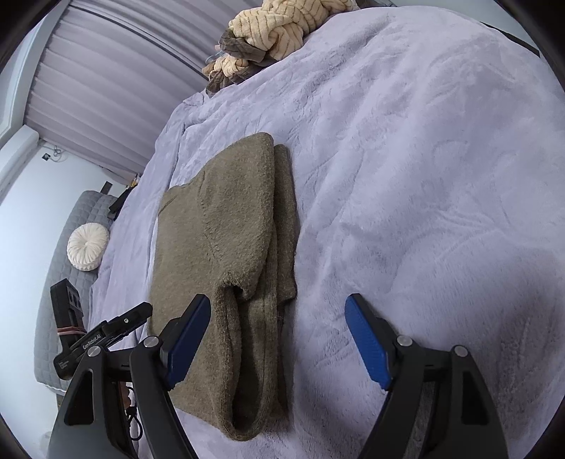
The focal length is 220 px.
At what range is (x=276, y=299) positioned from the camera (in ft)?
0.457

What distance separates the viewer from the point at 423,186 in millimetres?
89

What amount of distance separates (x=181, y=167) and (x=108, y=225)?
1318 millimetres

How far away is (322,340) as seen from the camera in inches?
4.41

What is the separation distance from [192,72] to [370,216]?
68.74 inches

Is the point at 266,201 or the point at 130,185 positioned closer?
the point at 266,201

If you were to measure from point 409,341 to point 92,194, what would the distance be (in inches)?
86.74

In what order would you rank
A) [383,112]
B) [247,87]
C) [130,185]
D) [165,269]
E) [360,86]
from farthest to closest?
[130,185] → [247,87] → [165,269] → [360,86] → [383,112]

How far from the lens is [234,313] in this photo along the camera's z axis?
0.133 meters

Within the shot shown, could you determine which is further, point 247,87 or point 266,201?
point 247,87

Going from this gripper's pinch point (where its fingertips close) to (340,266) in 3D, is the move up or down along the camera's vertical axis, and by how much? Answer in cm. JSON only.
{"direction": "up", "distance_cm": 2.3}

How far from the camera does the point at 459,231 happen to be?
72 mm

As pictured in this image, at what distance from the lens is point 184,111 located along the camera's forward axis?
1.015 meters

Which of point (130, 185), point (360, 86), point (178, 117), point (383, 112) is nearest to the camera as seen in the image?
point (383, 112)

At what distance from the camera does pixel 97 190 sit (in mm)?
1584

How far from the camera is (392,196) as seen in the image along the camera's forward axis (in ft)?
0.338

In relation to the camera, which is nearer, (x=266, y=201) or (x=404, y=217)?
(x=404, y=217)

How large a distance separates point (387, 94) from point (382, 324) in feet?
0.509

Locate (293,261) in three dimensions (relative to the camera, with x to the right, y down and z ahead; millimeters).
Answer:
(11, 13, 155)

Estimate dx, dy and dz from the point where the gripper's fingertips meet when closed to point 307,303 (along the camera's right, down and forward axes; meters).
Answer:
(0.018, 0.002, 0.003)

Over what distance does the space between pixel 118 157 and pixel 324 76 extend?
226.6 centimetres

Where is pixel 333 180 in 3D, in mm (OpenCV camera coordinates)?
(40, -44, 147)

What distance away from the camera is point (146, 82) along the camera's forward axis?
1.094 m

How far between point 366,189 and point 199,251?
0.495ft

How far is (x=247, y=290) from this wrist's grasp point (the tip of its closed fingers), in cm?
2.1

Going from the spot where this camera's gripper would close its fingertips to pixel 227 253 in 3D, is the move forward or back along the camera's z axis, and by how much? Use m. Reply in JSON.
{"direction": "forward", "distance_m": 0.032}

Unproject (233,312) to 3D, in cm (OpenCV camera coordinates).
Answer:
(-2.8, 4.5, 13.3)
